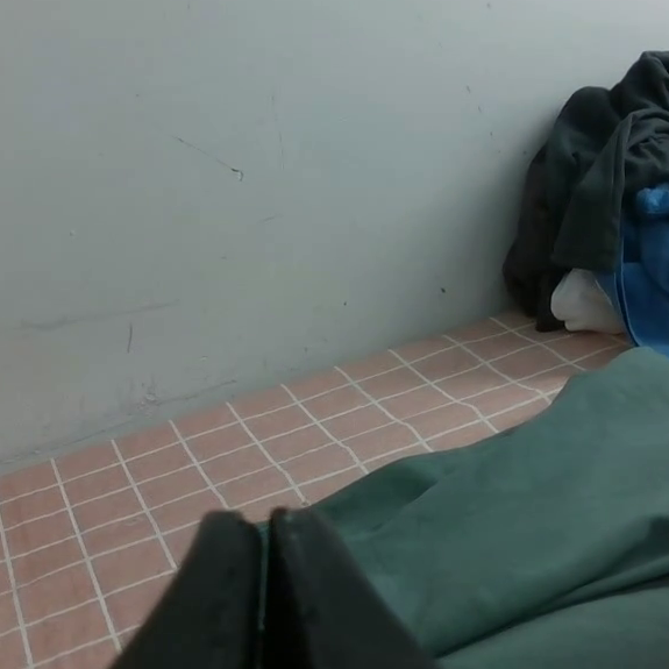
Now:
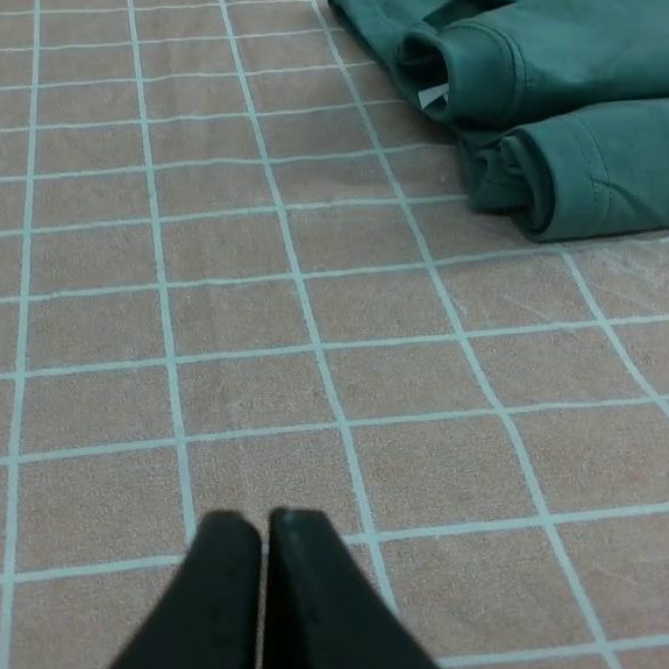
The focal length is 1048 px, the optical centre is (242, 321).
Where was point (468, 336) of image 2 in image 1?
out of view
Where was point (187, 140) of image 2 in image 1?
out of view
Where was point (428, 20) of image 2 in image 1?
hidden
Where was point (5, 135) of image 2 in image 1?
out of view
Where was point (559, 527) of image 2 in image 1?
out of view
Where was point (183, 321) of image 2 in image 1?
out of view
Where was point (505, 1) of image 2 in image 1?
hidden
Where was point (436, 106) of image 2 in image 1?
out of view
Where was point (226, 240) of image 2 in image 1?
out of view
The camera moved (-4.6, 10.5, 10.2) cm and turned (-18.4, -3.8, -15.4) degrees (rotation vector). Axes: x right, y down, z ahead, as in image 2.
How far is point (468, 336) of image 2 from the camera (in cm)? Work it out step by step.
Same point in image 1: out of view, so can't triangulate
Estimated depth ≈ 34.9 cm
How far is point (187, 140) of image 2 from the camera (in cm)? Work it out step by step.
Same point in image 1: out of view, so can't triangulate
Estimated depth ≈ 44.8 cm
